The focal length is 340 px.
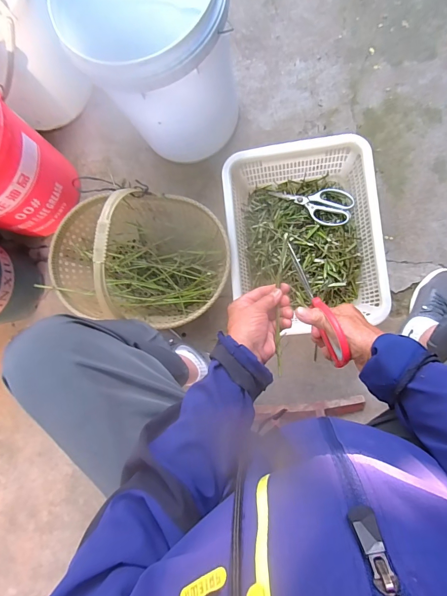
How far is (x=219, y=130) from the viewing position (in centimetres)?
84.6

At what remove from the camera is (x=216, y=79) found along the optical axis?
71.5 cm

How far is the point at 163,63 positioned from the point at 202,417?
56.3 cm

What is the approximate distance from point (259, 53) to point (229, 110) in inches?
9.65

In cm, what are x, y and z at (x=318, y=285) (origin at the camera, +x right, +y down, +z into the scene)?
(22.4, -2.8, 79.3)

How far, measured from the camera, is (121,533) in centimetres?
31.3

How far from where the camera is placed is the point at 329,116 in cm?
87.9

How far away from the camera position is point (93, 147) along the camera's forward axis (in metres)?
1.009

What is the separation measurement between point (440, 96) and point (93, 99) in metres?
0.924

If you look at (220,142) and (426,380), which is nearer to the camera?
(426,380)

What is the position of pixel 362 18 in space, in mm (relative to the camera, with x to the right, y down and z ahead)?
(369, -735, 901)

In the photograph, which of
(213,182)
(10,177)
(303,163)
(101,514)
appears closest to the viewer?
(101,514)

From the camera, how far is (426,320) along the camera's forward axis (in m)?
0.693

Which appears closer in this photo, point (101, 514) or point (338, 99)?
point (101, 514)

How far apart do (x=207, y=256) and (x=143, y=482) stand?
575mm

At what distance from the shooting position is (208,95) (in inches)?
28.60

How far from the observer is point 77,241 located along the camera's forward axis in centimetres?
87.9

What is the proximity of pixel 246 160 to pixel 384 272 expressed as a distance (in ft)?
1.285

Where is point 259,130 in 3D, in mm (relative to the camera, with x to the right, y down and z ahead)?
(98, -441, 910)

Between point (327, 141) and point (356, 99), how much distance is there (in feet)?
0.761

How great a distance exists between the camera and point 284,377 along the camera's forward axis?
2.666 feet

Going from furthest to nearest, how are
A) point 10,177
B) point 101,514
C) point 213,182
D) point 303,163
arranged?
point 213,182 > point 303,163 > point 10,177 > point 101,514

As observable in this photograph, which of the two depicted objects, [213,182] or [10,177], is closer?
[10,177]
